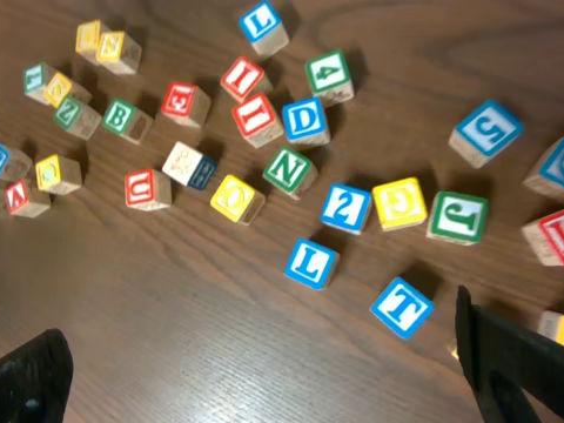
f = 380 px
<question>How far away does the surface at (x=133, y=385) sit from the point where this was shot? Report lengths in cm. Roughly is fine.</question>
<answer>Estimated at 34 cm.</answer>
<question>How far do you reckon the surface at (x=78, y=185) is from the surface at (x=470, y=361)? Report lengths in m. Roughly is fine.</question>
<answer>It's about 0.39 m.</answer>
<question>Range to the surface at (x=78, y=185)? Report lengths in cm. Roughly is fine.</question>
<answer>Approximately 38 cm.</answer>
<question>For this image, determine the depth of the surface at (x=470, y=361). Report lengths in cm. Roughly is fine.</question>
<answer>I'd estimate 9 cm.</answer>
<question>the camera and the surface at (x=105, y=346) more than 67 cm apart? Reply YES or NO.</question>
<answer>NO</answer>
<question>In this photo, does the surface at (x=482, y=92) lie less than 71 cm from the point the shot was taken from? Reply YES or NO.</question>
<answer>YES</answer>
